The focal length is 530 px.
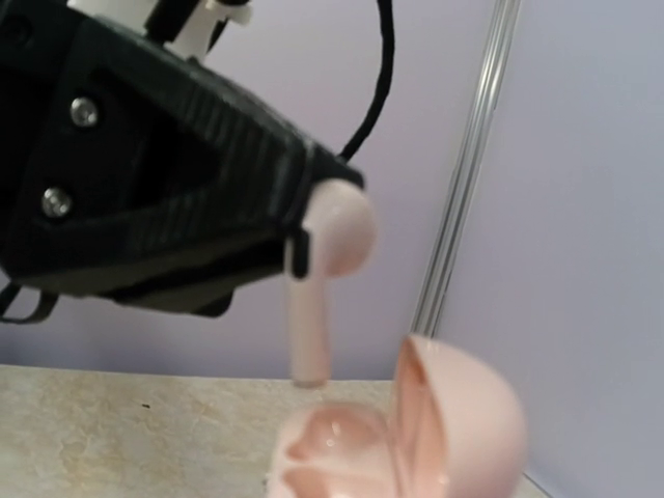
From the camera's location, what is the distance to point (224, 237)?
0.267 ft

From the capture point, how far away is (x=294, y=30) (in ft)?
2.41

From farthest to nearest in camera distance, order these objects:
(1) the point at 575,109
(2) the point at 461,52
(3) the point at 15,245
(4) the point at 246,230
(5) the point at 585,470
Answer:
(2) the point at 461,52 > (1) the point at 575,109 > (5) the point at 585,470 > (3) the point at 15,245 > (4) the point at 246,230

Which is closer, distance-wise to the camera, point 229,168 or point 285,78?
point 229,168

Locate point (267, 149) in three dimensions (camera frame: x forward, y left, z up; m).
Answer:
(0.080, 0.009, 0.015)

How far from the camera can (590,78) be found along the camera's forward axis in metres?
0.71

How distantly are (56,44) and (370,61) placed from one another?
29.23 inches

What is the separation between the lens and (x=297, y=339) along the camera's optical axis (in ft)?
0.26

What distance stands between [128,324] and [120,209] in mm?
691

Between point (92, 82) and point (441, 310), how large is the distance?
90.3 cm

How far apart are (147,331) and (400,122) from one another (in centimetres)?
51.9

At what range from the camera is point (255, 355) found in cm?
85.4

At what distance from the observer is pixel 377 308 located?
0.94 metres

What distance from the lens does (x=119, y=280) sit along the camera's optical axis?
0.10 meters

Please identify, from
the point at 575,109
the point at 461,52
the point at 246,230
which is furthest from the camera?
the point at 461,52

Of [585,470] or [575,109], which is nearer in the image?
[585,470]

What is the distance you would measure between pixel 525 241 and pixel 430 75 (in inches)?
12.41

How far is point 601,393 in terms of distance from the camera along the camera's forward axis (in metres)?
0.64

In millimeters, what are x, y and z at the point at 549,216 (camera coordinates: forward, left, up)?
(762, -336, 50)

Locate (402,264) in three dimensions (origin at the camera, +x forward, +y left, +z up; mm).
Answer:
(932, -134, -26)

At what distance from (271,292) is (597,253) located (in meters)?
0.49

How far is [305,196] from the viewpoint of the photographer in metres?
0.08
